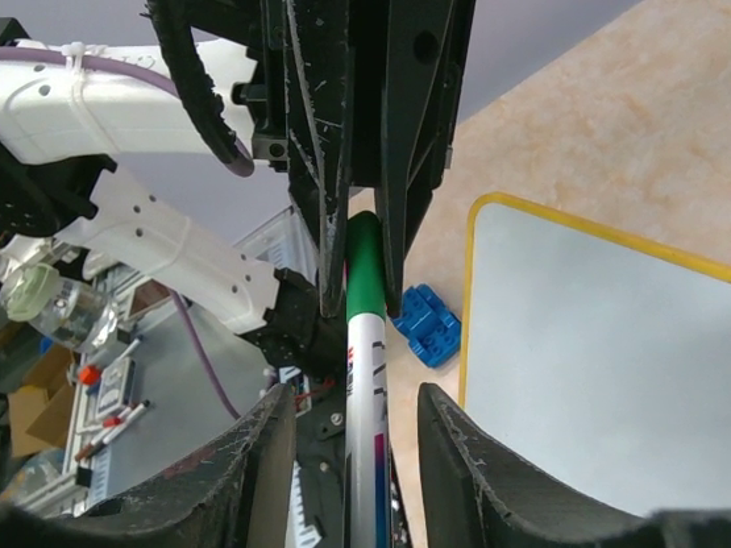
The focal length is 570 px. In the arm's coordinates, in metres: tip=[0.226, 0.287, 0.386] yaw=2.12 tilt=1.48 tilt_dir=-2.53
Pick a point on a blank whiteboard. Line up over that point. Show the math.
Blank whiteboard: at (685, 393)
Where the gripper would land: (358, 393)
Error right in the image ≈ 0.072 m
Error up in the image ≈ 0.059 m
Image right, in the arm's axes = (cos(yaw), sin(yaw)) = (cos(2.12), sin(2.12)) = (-0.522, 0.853)
Image up, in the arm's axes = (-sin(yaw), cos(yaw)) = (-0.853, -0.522)
Move = error right * image right + error up * image up = 0.072 * (-0.522, 0.853) + 0.059 * (-0.853, -0.522) = (-0.088, 0.031) m
Goal = tip + move = (0.226, 0.287) + (-0.088, 0.031) = (0.138, 0.318) m
Length of the move = sqrt((-0.088)^2 + 0.031^2) = 0.093 m
Already lined up (within 0.02 m)? 0.093 >= 0.02, so no
